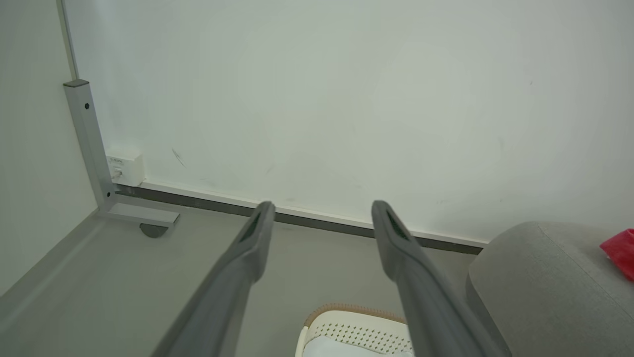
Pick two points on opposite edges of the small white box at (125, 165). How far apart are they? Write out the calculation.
True size ≈ 10.5 cm
Endpoints: (124, 149), (127, 185)
Apparent size = sqrt((127 - 124)^2 + (185 - 149)^2) = 36 px
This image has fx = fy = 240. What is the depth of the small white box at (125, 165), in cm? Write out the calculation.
Distance = focal length * true size / apparent size = 240 * 10.5 / 36 = 70.0 cm
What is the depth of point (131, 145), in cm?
67.2
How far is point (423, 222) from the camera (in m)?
0.84
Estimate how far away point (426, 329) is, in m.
0.06
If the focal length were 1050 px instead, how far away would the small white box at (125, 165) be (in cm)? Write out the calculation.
Distance = focal length * true size / apparent size = 1050 * 10.5 / 36 = 306.2 cm
